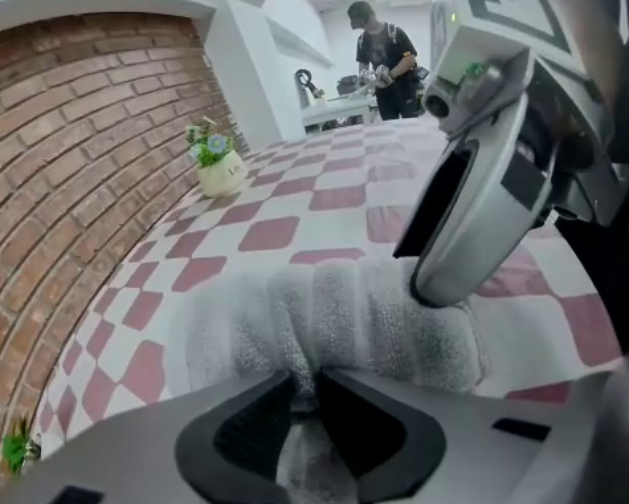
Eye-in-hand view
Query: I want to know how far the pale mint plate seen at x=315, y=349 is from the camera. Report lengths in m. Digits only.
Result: pale mint plate not found
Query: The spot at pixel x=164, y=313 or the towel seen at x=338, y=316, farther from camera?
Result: spot at pixel x=164, y=313
